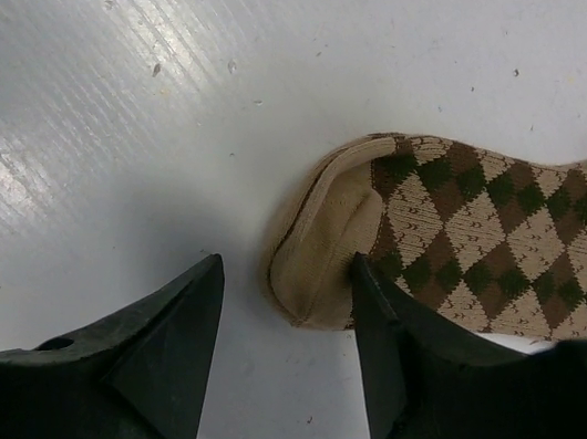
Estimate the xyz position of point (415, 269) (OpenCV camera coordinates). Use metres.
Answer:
(0.048, 0.019, 0.169)

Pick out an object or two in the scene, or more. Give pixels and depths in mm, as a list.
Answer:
- lighter argyle sock [481,237]: 175 mm

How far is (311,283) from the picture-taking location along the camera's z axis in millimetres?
157

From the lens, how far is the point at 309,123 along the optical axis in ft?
0.51

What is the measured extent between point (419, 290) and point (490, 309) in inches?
1.42

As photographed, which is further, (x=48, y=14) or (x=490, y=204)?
(x=490, y=204)

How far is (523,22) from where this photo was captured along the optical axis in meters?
0.17

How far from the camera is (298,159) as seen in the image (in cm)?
15.6

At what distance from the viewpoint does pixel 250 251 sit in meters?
0.16

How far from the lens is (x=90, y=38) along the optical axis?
132 mm

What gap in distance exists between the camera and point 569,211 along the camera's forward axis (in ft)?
0.60

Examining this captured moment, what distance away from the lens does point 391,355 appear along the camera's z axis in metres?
0.08

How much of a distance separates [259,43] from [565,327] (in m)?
0.18

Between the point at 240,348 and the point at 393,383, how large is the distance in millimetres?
91

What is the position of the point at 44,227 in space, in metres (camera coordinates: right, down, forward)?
(-0.077, 0.002, 0.136)

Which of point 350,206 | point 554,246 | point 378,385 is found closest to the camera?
point 378,385

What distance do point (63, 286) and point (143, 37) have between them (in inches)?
3.28

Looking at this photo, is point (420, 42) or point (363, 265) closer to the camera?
point (363, 265)
